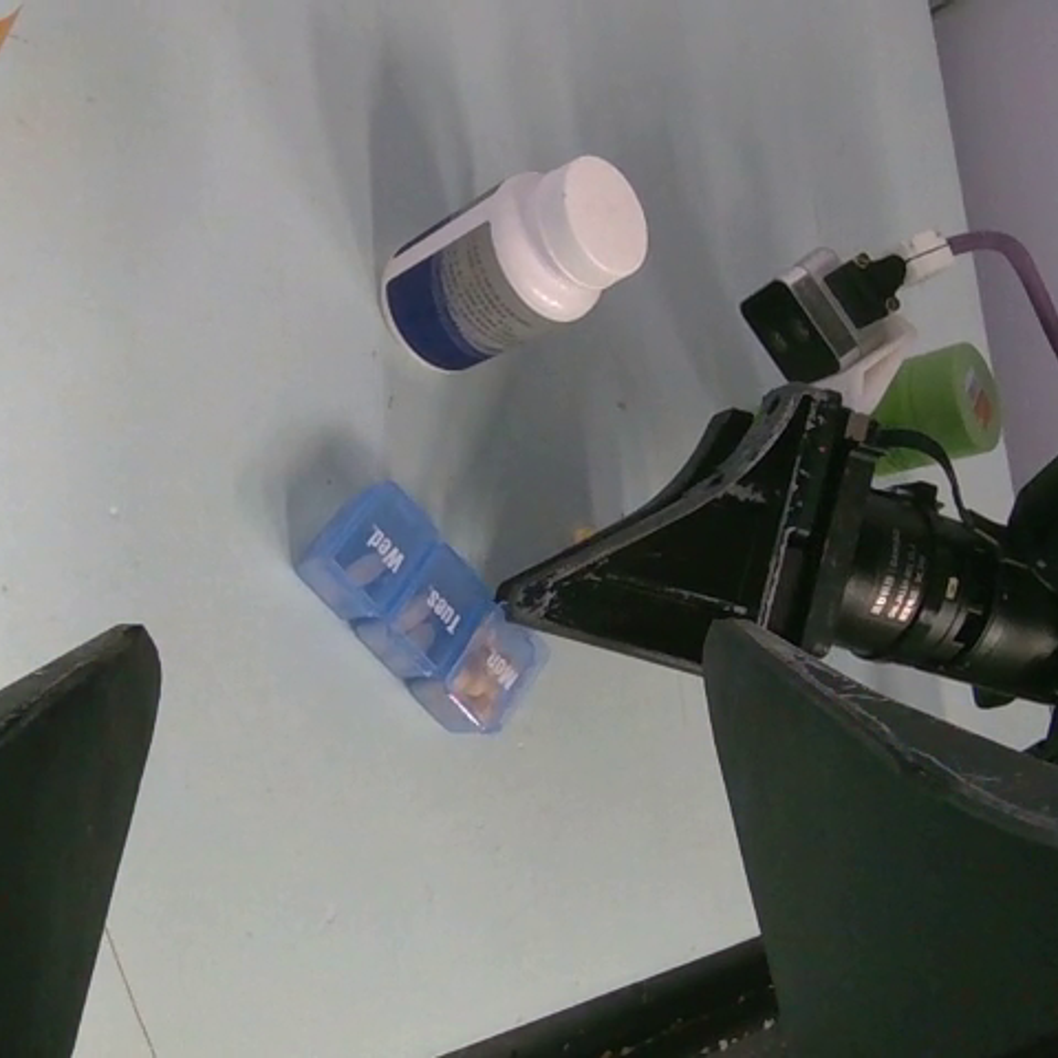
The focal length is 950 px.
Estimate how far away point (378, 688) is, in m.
0.314
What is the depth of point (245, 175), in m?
0.313
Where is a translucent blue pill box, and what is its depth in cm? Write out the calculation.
Position in the image: (382, 571)
Edges: (378, 658), (472, 569)
Apparent size = sqrt((472 - 378)**2 + (658 - 569)**2) = 129 px
Physical size ~ 4.2 cm
Distance from the camera = focal length * physical size / apparent size = 950 * 4.2 / 129 = 30.9 cm
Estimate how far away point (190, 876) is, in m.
0.263
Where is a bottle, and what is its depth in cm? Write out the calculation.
Position in the image: (505, 270)
Edges: (399, 340), (634, 191)
Apparent size = sqrt((634 - 399)**2 + (340 - 191)**2) = 278 px
Physical size ~ 9.2 cm
Distance from the camera = focal length * physical size / apparent size = 950 * 9.2 / 278 = 31.4 cm
